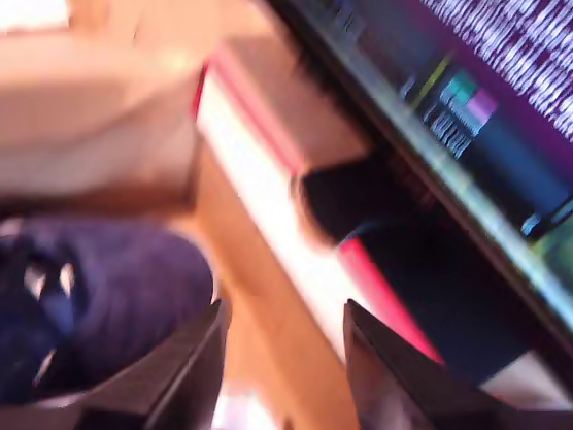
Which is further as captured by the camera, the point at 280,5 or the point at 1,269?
the point at 280,5

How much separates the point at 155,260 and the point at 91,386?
67 mm

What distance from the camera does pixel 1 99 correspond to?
0.654 ft

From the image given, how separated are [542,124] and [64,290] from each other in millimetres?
200

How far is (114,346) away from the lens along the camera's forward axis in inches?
7.78

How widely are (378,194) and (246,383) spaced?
130 millimetres

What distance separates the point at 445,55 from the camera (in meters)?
0.203

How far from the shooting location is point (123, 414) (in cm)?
6.7

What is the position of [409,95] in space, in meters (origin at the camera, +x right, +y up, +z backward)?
(0.058, 0.056, -0.222)

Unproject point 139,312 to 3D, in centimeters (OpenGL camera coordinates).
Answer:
(-6.7, -4.5, -21.2)

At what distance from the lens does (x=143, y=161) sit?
27.2 cm

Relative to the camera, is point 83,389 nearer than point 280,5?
Yes

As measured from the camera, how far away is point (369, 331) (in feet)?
0.359

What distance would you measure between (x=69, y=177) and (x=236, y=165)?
0.091 meters

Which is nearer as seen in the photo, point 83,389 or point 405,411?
point 405,411

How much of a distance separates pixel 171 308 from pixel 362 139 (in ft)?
0.419

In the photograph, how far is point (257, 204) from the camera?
0.238 m

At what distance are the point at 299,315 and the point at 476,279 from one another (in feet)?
0.283

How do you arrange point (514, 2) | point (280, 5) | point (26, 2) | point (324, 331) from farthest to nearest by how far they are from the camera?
point (26, 2) → point (280, 5) → point (324, 331) → point (514, 2)

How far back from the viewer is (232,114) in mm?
237

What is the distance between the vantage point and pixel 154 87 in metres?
0.238

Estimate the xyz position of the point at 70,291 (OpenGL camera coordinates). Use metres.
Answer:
(-0.091, -0.032, -0.197)

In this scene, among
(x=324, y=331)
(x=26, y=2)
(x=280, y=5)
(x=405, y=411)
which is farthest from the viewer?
(x=26, y=2)
